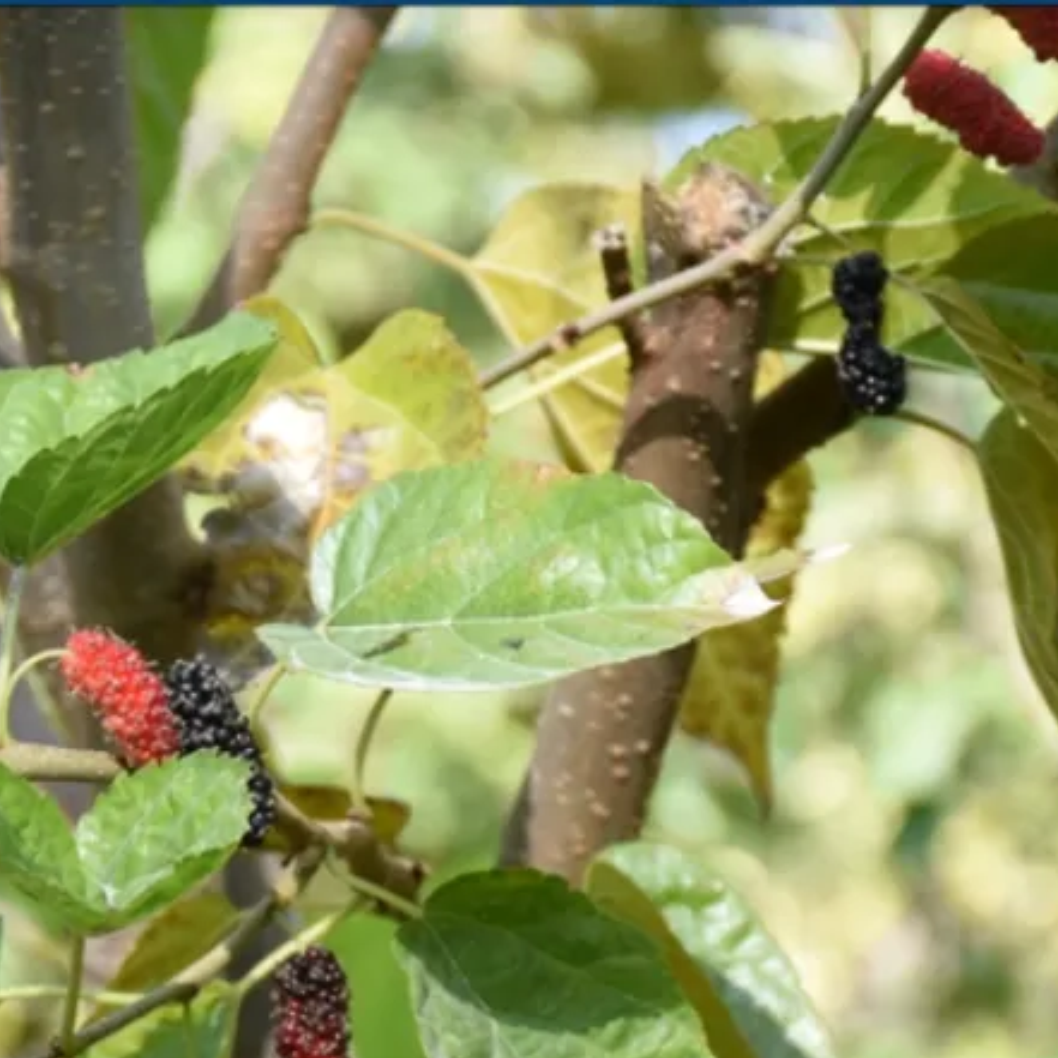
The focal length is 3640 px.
straight-line distance the green leaf @ x=509, y=581 to point x=459, y=612 ... 8 millimeters
straight-line distance point x=670, y=380 to point x=694, y=265 ... 19 millimeters
closer one (point x=694, y=265, the green leaf @ x=509, y=581) ... the green leaf @ x=509, y=581
point x=459, y=612 depth value ... 458 millimeters
depth to point x=298, y=500 ... 581 millimeters
point x=670, y=380 depth (from camera) ... 557 millimeters
